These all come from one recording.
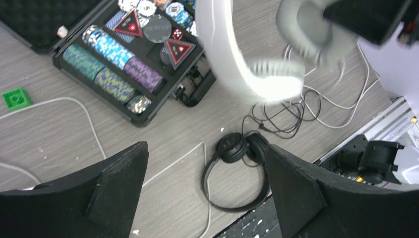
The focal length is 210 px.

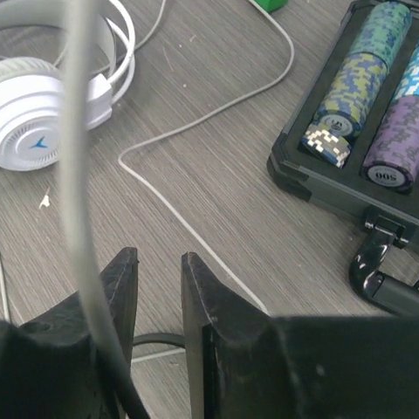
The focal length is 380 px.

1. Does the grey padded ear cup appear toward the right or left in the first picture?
right
